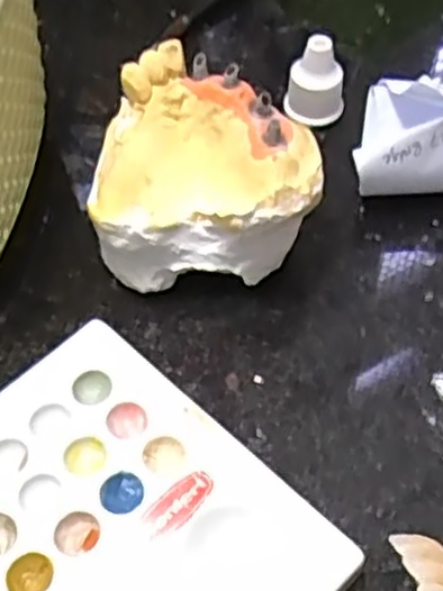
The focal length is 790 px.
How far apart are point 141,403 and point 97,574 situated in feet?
0.144

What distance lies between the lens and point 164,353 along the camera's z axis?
0.724 ft

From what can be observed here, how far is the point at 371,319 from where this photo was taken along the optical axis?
0.225 metres

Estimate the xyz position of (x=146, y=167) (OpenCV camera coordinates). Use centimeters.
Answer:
(-2.1, -3.5, 22.4)

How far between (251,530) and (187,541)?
0.049ft

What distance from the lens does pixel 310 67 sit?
262 millimetres

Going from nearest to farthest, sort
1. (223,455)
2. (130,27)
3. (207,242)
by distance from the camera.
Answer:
(223,455)
(207,242)
(130,27)

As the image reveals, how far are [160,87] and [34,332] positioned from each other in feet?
0.259

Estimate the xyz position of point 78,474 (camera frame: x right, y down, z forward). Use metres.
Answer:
(-0.035, 0.043, 0.189)

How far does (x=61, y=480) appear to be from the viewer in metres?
0.188

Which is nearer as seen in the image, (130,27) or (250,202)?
(250,202)

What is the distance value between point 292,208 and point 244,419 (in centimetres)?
5.7

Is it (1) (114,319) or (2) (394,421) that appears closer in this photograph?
(2) (394,421)

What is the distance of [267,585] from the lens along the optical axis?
0.569 feet

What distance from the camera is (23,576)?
0.174 metres

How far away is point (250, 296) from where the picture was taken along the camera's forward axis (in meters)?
0.231

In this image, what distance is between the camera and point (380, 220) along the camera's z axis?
24.8cm

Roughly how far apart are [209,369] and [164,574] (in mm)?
62

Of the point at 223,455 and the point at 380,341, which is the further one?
the point at 380,341

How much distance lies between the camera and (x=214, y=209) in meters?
0.213

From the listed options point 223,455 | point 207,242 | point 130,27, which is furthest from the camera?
point 130,27

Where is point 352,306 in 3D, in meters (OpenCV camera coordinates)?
(0.038, 0.003, 0.228)
